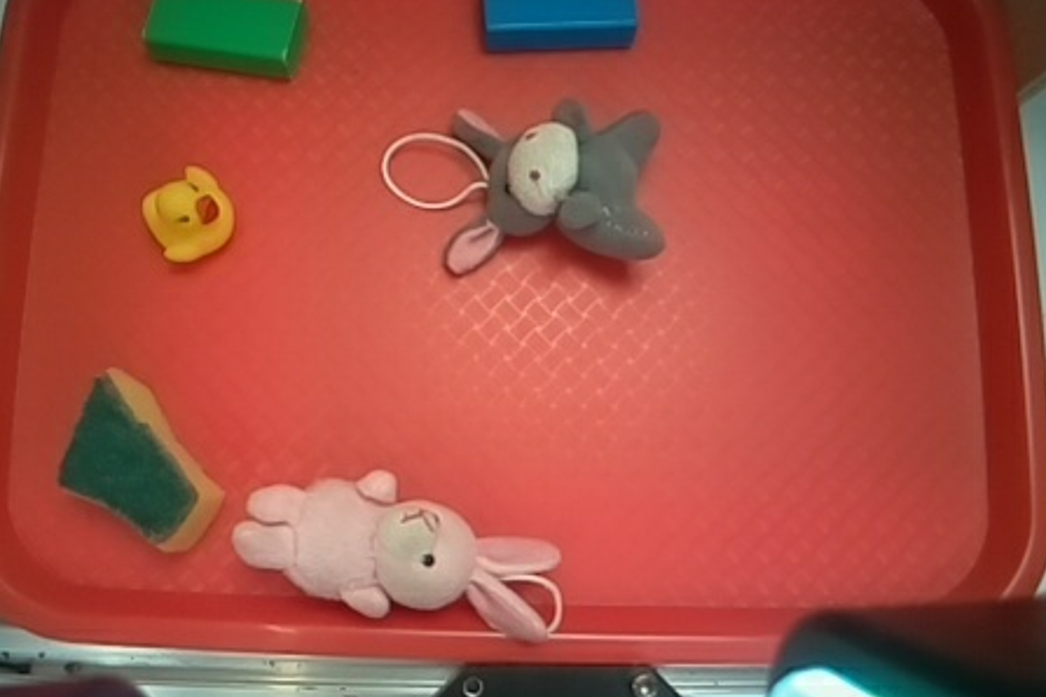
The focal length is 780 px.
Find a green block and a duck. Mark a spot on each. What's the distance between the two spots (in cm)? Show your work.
Green block: at (221, 29), depth ~ 29.9 cm
Duck: at (188, 218), depth ~ 28.4 cm
Gap across the image ~ 8.0 cm
Depth gap = 29.9 - 28.4 = 1.5 cm
Straight-line distance = sqrt(gap across the image**2 + depth gap**2) = sqrt(8.0**2 + 1.5**2) = 8.1 cm
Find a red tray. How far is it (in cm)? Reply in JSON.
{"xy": [944, 265], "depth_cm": 30.1}
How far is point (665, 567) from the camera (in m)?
0.286
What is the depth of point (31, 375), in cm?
29.3
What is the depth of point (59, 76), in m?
0.308
